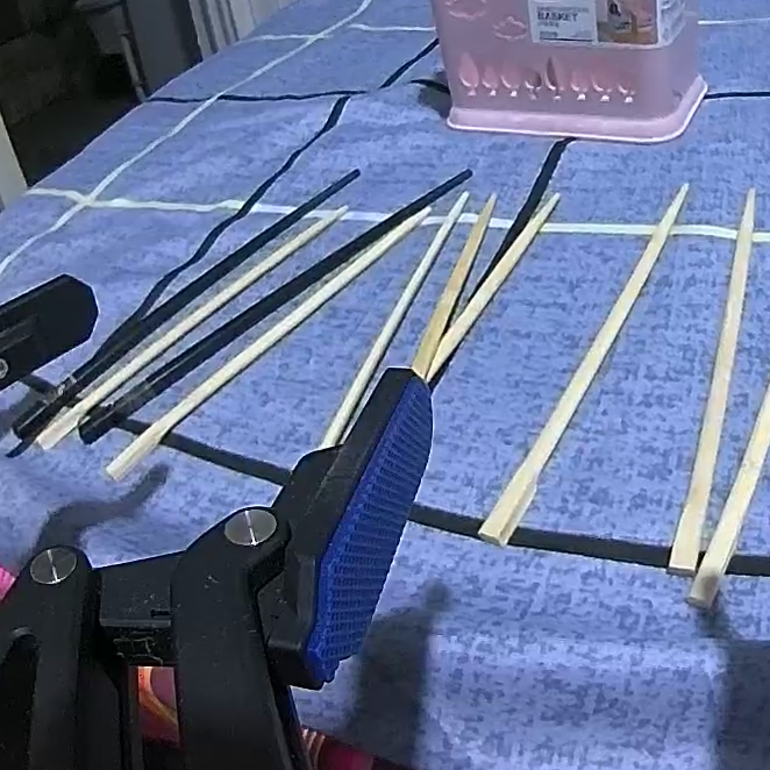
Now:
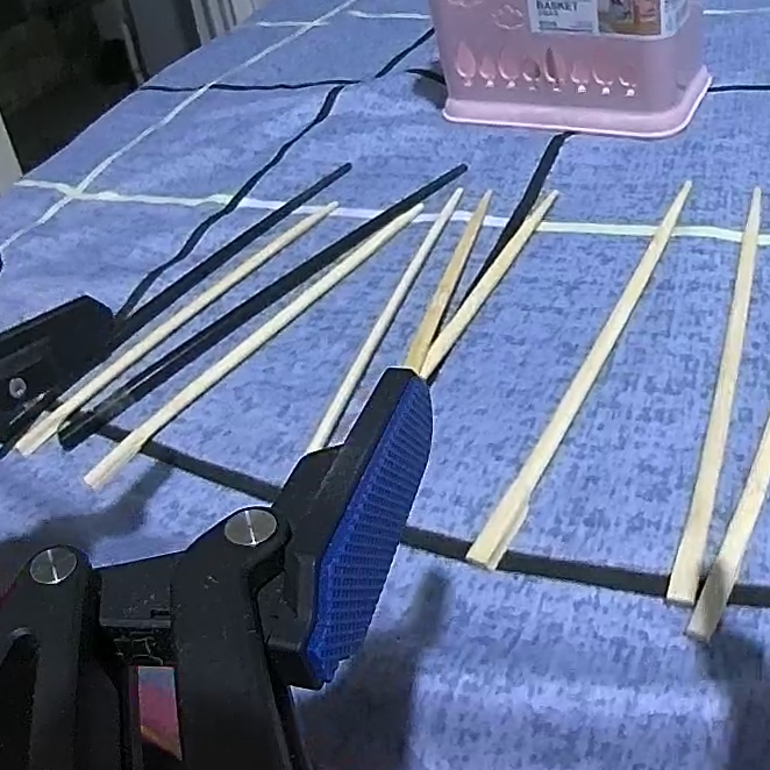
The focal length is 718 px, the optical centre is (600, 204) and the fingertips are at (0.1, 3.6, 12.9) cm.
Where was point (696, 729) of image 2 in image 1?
[697, 684]
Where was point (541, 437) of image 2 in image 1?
[547, 423]
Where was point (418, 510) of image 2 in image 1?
[430, 492]
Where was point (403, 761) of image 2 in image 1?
[418, 724]
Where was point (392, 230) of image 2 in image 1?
[401, 233]
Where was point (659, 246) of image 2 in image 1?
[658, 245]
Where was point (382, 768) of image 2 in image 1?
[397, 735]
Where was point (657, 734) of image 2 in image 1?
[661, 689]
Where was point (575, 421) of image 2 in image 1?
[579, 408]
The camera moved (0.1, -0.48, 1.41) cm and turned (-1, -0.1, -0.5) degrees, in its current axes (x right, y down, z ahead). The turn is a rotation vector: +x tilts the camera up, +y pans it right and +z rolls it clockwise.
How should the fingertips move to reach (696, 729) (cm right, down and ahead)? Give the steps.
Match in image 1: (697, 684)
Lens distortion: too large to triangulate
Depth by eye ≈ 11.5 cm
Right of the camera ≈ 1.9 cm
Down from the camera ≈ 10.6 cm
From the fingertips = (right, down, depth) − fingertips = (1.9, 10.6, 11.5) − (0.1, 3.6, 12.9) = (1.8, 7.0, -1.4) cm
If I closed now, would that point be between the fingertips? no
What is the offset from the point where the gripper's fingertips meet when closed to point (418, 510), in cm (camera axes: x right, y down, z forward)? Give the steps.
Match in image 1: (430, 492)
Lens distortion: too large to triangulate
Depth by eye ≈ 19.2 cm
Right of the camera ≈ -5.3 cm
Down from the camera ≈ 9.0 cm
From the fingertips = (right, down, depth) − fingertips = (-5.3, 9.0, 19.2) − (0.1, 3.6, 12.9) = (-5.4, 5.4, 6.3) cm
If I closed now, would that point be between the fingertips? no
